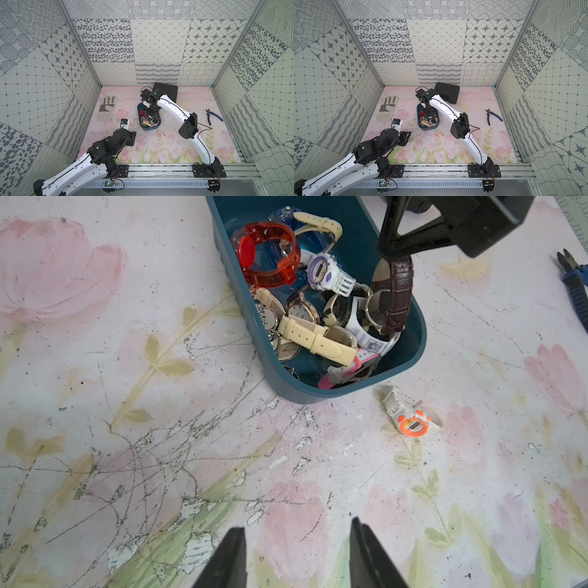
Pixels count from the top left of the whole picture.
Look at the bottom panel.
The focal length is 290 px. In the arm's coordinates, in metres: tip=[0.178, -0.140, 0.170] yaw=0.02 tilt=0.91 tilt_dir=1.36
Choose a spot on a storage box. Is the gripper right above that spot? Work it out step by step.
Storage box: at (416, 337)
Spot straight below the gripper: (242, 525)
Offset right in the picture ≈ 0.147 m
Offset up in the picture ≈ 0.153 m
Picture right, in the arm's axes = (cos(yaw), sin(yaw)) = (cos(0.02), sin(0.02)) = (1.000, 0.020)
Picture up, in the arm's axes = (-sin(yaw), cos(yaw)) = (-0.020, 1.000)
Move = offset right × picture right + offset up × picture up = 0.147 × (1.000, 0.020) + 0.153 × (-0.020, 1.000) = (0.144, 0.156) m
New position = tip + move = (0.178, -0.140) + (0.144, 0.156) = (0.322, 0.016) m
Distance to move = √(0.144² + 0.156²) = 0.212 m
Lined up (within 0.02 m)? 0.212 ≥ 0.02, so no
